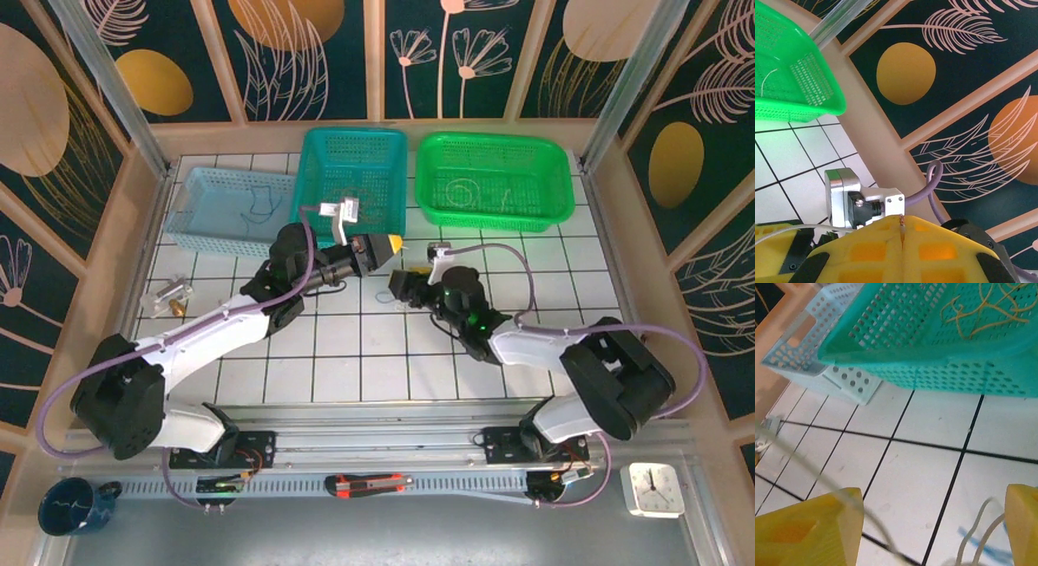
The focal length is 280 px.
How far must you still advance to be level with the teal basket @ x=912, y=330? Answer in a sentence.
Measured along the approach axis, the fingertips are short of the teal basket @ x=912, y=330 by 31.2 cm.

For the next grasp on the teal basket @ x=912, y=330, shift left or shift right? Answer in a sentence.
For alignment with the teal basket @ x=912, y=330, the direction of travel is left.

